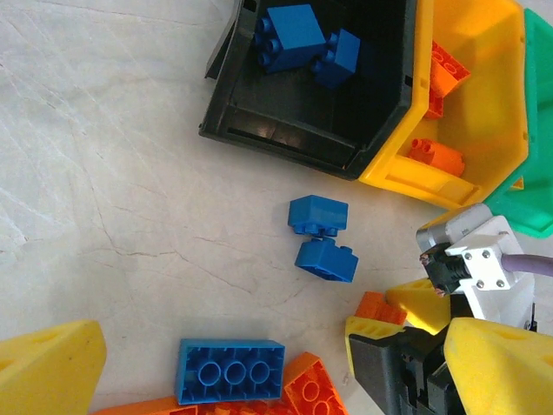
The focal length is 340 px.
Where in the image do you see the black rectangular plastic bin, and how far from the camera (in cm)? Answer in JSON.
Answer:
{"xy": [285, 146], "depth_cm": 22.8}

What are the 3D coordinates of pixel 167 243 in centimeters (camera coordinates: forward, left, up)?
(21.9, 7.0, -2.3)

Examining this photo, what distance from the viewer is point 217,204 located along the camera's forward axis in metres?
0.237

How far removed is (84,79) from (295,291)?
200mm

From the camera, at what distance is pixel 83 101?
20.8cm

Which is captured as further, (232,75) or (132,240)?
(132,240)

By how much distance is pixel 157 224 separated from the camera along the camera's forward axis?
0.716ft

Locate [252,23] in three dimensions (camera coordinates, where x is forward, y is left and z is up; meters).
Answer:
(0.176, 0.012, 0.096)

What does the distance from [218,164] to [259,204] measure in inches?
1.62

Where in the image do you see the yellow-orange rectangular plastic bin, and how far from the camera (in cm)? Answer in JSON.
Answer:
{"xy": [494, 76], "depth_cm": 29.8}

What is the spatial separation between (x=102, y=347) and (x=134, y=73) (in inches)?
7.45

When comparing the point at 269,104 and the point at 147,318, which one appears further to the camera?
the point at 269,104

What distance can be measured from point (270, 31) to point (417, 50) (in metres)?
0.101

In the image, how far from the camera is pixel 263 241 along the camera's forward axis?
24.8 cm

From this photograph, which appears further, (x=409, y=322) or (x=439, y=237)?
(x=409, y=322)

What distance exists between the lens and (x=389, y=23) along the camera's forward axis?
0.805ft

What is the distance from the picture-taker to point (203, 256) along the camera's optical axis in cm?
22.8

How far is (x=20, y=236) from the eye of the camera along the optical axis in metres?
0.185

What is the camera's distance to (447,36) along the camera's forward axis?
32.4 centimetres
